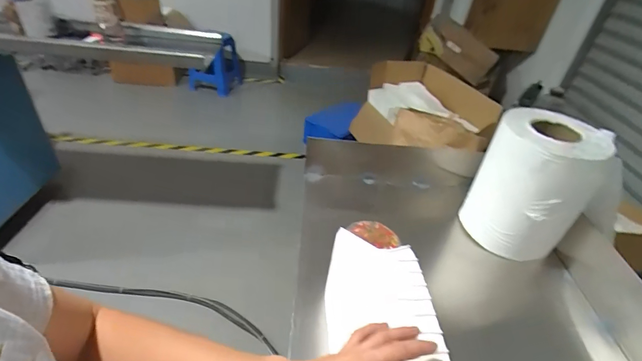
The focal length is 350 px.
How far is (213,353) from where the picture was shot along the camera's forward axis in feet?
1.05

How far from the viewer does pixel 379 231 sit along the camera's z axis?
21.42 inches

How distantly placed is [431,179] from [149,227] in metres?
1.75

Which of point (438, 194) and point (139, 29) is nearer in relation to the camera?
point (438, 194)

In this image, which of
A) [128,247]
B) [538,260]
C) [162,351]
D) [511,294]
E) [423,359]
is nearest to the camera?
[162,351]

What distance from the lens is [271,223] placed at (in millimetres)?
1971

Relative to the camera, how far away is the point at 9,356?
0.19 meters

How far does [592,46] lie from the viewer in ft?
7.01

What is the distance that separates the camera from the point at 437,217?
2.911ft

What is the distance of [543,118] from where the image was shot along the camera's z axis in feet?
2.02

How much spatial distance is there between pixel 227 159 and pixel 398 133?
4.548 feet

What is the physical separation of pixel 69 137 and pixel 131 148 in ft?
1.21

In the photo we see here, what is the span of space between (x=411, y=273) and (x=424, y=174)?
40.0cm

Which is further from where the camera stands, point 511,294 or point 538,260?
point 511,294

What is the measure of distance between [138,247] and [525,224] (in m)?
2.01

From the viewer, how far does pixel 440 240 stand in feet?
2.52

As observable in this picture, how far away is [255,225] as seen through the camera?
2007 millimetres

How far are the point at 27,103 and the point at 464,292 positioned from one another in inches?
76.97

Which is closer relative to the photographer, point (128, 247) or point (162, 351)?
point (162, 351)

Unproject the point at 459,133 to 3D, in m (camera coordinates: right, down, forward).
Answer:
(0.565, -0.190, 1.417)

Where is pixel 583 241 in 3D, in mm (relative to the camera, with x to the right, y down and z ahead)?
(469, 109, 622)

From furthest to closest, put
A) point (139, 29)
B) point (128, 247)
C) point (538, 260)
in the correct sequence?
point (128, 247), point (139, 29), point (538, 260)

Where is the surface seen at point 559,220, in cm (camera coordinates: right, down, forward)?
(41.2, 7.0, 60.0)
